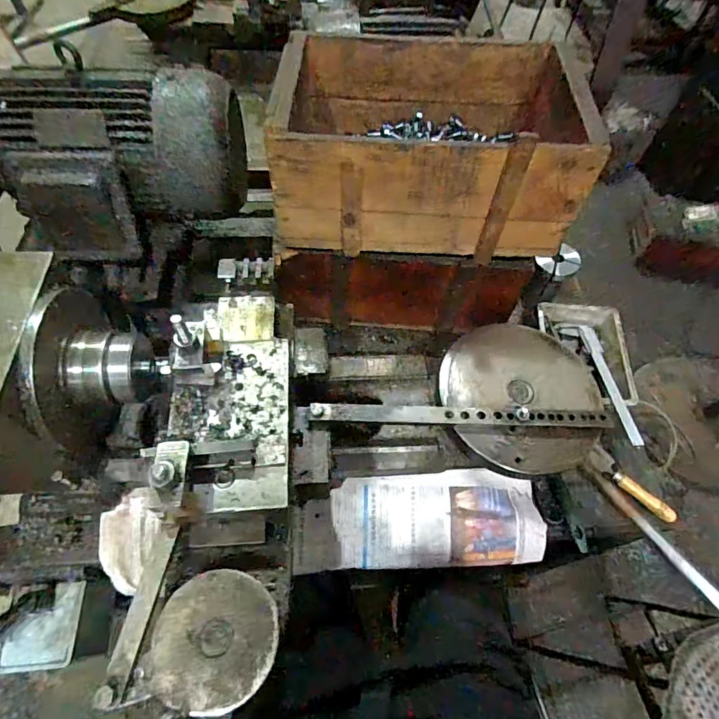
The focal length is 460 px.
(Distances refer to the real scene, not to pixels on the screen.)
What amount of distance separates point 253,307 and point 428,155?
0.863 ft

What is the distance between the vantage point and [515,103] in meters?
0.649

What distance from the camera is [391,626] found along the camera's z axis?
566 millimetres

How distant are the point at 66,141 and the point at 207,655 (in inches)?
22.44

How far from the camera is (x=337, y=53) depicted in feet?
1.956

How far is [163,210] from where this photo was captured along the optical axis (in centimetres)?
61.8

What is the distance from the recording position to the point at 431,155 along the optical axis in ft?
1.570

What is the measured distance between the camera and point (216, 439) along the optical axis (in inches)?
16.94

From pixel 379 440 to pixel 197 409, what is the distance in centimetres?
21.0

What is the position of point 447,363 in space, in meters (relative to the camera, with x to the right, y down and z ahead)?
(0.104, 0.005, 0.543)

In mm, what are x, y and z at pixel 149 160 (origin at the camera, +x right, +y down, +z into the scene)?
(-261, -247, 575)

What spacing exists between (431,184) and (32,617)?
69.1 centimetres

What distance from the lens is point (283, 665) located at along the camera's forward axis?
1.717 ft

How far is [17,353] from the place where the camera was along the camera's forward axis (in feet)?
1.172

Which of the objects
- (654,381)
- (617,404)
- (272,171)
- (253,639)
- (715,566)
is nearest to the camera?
(253,639)

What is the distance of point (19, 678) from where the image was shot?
1072 millimetres

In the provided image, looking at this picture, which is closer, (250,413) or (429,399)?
(250,413)

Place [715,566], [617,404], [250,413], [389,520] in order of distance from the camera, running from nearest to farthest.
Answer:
[250,413], [389,520], [617,404], [715,566]

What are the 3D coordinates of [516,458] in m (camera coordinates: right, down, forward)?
(0.171, 0.107, 0.501)

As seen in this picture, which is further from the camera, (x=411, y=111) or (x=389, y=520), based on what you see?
(x=411, y=111)

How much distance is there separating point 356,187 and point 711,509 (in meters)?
1.434

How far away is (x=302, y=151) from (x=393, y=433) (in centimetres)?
32.6

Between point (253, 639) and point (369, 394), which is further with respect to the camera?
point (369, 394)
